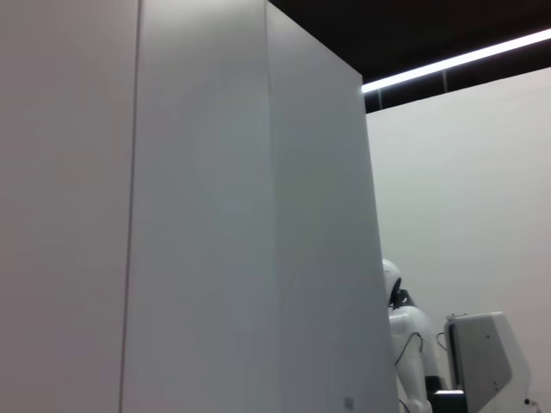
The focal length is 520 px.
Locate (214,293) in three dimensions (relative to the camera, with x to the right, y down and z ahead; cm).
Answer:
(-8.1, 12.6, 77.7)

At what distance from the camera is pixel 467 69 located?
469.2cm

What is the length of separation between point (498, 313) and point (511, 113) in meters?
1.55

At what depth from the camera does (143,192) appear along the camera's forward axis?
69.0cm

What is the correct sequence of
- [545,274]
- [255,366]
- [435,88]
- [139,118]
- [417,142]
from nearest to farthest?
[139,118]
[255,366]
[545,274]
[417,142]
[435,88]

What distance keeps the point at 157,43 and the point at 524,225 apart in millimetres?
2660

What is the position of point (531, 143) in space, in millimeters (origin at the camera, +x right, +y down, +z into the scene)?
(1500, -376, 3034)

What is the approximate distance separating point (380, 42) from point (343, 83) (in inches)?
147.60

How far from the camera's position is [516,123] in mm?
3120

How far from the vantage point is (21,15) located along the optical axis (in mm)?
594

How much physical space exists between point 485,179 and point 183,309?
2.78 meters

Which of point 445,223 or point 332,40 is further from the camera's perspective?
point 332,40

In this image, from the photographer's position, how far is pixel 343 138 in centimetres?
129.9

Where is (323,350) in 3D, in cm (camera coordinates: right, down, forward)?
(10.2, 27.1, 100.2)

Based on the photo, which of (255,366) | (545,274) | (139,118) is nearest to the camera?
(139,118)

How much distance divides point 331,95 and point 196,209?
63.9 cm

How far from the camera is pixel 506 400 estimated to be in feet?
6.45

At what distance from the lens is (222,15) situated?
38.26 inches

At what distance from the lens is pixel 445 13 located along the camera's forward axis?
14.526 ft

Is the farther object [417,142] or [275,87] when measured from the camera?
[417,142]

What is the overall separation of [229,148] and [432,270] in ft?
8.11

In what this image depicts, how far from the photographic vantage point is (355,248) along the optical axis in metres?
1.22

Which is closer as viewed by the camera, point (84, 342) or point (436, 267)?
point (84, 342)
